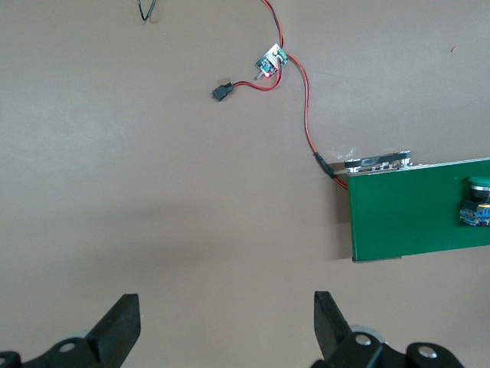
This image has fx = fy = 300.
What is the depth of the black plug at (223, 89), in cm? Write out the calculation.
Physical size ≈ 3.9 cm
Edges: (214, 97), (231, 83)
Size in the image = √((231 - 214)² + (97 - 83)²) = 22 px
Depth = focal length × physical size / size in the image = 300 × 3.9 / 22 = 53.2 cm
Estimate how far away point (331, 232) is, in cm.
57.4
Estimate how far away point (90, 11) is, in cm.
51.7
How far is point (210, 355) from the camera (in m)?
0.615
